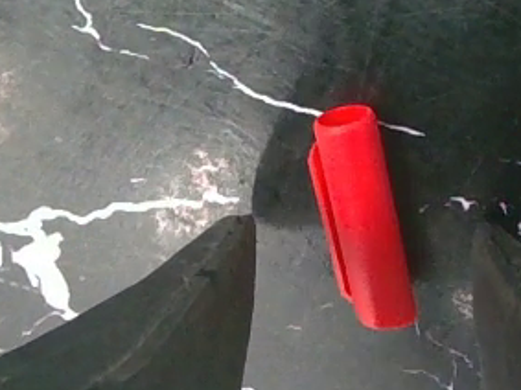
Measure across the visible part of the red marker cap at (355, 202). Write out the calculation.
Physical size ≈ 4.3 cm
Edge pixels: (335, 106), (383, 329)
Apparent size = √((383 − 335)² + (329 − 106)²) = 228 px
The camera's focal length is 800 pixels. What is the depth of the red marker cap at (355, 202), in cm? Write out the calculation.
Distance = focal length × physical size / apparent size = 800 × 4.3 / 228 = 15.1 cm
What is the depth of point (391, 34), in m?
0.137
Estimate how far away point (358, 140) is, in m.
0.134
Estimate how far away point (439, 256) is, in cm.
15.4
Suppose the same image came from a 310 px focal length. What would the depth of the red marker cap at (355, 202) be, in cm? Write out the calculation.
Distance = focal length × physical size / apparent size = 310 × 4.3 / 228 = 5.8 cm
